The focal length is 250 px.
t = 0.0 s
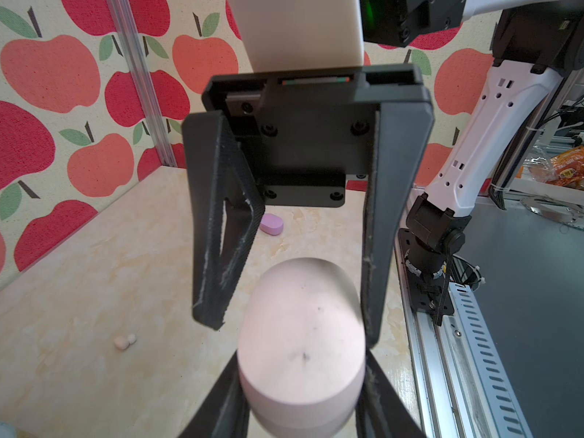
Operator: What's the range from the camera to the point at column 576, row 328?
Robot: Close to 39.1 cm.
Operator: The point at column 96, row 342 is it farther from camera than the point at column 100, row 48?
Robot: No.
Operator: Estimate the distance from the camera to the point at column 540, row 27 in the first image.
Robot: It's about 25.0 cm away.
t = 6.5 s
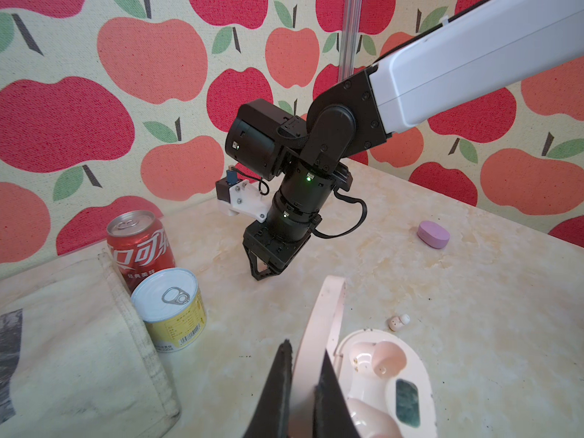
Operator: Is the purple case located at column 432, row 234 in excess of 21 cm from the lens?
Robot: Yes.
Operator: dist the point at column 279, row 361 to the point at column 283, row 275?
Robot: Around 32.9 cm.
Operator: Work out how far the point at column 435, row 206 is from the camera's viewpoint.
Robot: Maybe 57.8 cm.
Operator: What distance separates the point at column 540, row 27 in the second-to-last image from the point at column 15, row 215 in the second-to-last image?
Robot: Somewhere around 86.6 cm.
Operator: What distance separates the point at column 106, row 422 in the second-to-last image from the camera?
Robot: Approximately 31.3 cm.
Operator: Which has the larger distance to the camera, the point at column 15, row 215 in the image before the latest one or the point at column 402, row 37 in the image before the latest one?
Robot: The point at column 15, row 215 in the image before the latest one is farther.
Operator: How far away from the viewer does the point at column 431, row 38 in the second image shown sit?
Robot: Roughly 14.6 cm.
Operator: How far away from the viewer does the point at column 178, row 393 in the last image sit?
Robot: 27.6 cm.
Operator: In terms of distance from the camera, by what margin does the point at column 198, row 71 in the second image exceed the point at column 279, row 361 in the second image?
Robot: Approximately 43.8 cm.
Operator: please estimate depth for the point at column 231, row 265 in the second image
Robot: I'd estimate 42.4 cm.
